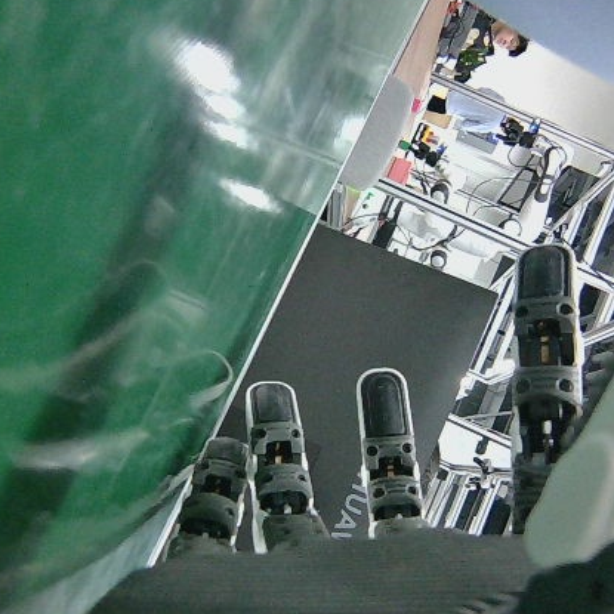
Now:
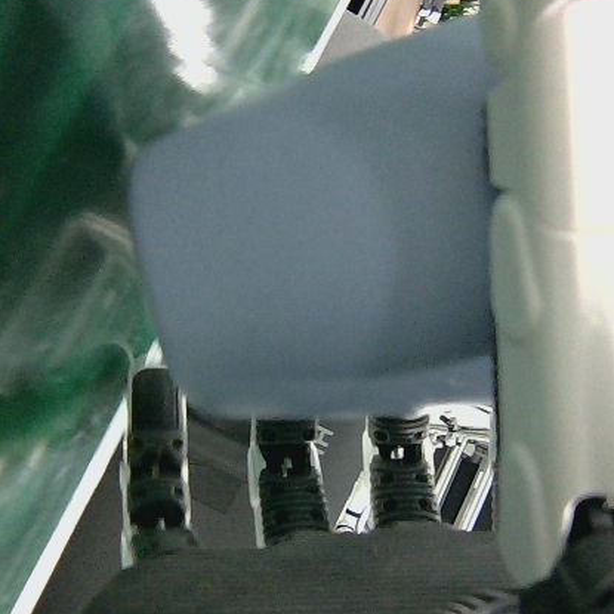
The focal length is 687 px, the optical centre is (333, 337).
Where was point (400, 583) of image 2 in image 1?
on the gripper
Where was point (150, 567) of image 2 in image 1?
on the gripper
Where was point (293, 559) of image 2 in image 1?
on the gripper
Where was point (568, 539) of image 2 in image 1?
on the gripper
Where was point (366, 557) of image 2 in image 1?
on the gripper
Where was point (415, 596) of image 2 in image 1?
on the gripper
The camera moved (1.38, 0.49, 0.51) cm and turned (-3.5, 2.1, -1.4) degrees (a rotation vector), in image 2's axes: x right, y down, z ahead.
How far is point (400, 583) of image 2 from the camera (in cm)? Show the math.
In image 1: it moves with the camera, so can't triangulate
Depth ≈ 8.5 cm
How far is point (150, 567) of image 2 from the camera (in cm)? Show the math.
In image 1: it moves with the camera, so can't triangulate
Depth ≈ 9.2 cm
